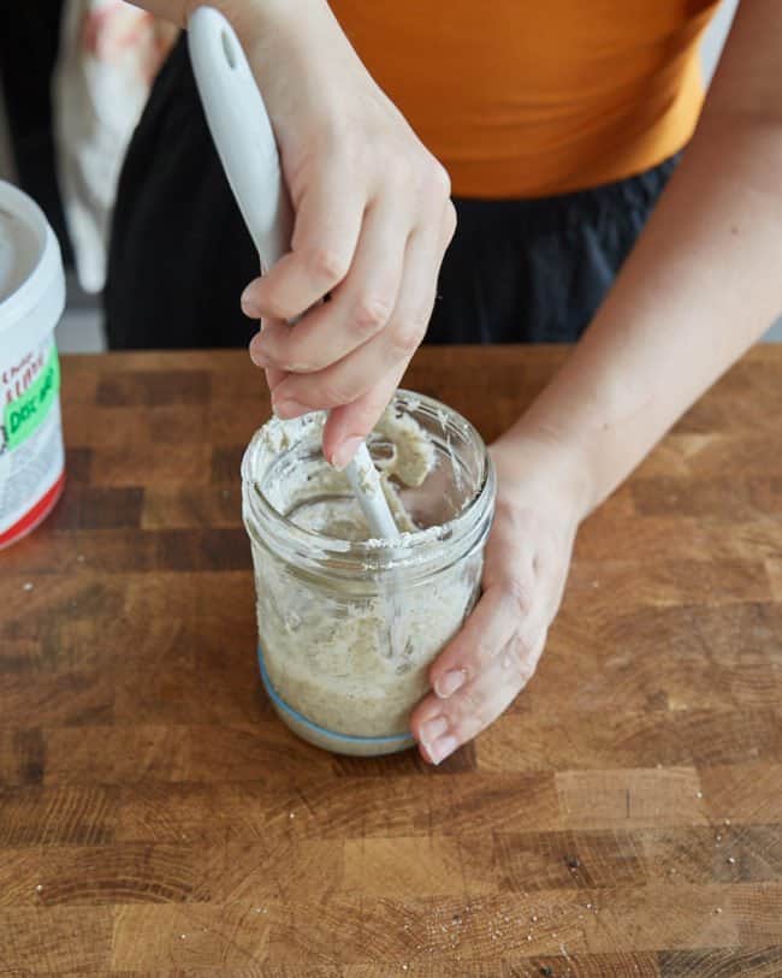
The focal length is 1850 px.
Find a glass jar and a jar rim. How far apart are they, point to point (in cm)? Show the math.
Glass jar: at (361, 582), depth ≈ 69.4 cm
Jar rim: at (377, 547), depth ≈ 68.5 cm
Difference across the image ≈ 1.5 cm
Depth difference = 69.4 - 68.5 = 0.9 cm
Straight-line distance = √(difference across the image² + depth difference²) = √(1.5² + 0.9²) = 1.7 cm
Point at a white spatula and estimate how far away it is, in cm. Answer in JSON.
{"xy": [260, 188], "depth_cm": 59.3}
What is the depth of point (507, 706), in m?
0.755
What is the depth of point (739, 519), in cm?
83.9
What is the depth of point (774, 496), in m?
0.849
